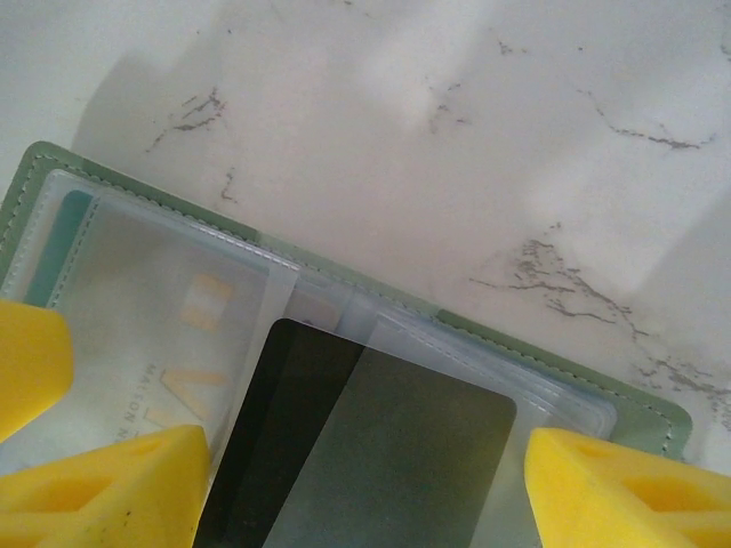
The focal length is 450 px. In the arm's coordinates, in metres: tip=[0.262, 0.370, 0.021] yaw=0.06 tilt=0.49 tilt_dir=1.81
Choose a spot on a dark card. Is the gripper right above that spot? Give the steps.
Dark card: at (377, 445)
Where the gripper would land: (370, 443)
Error right in the image ≈ 0.002 m
Error up in the image ≈ -0.001 m
Image right, in the arm's axes = (cos(yaw), sin(yaw)) = (cos(0.06), sin(0.06)) = (0.998, 0.060)
Image up, in the arm's axes = (-sin(yaw), cos(yaw)) = (-0.060, 0.998)
Move = error right * image right + error up * image up = 0.002 * (0.998, 0.060) + (-0.001) * (-0.060, 0.998) = (0.002, -0.001) m
Goal = tip + move = (0.262, 0.370) + (0.002, -0.001) = (0.264, 0.369) m
Distance to move = sqrt(0.002^2 + (-0.001)^2) = 0.002 m
Lined up (within 0.02 m)? 0.002 < 0.02, so yes
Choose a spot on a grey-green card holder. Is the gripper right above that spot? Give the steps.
Grey-green card holder: at (657, 429)
Where the gripper would land: (370, 443)
Error right in the image ≈ 0.062 m
Error up in the image ≈ 0.003 m
Image right, in the arm's axes = (cos(yaw), sin(yaw)) = (cos(0.06), sin(0.06)) = (0.998, 0.060)
Image up, in the arm's axes = (-sin(yaw), cos(yaw)) = (-0.060, 0.998)
Move = error right * image right + error up * image up = 0.062 * (0.998, 0.060) + 0.003 * (-0.060, 0.998) = (0.062, 0.007) m
Goal = tip + move = (0.262, 0.370) + (0.062, 0.007) = (0.324, 0.377) m
Distance to move = sqrt(0.062^2 + 0.007^2) = 0.062 m
Lined up (within 0.02 m)? 0.062 >= 0.02, so no
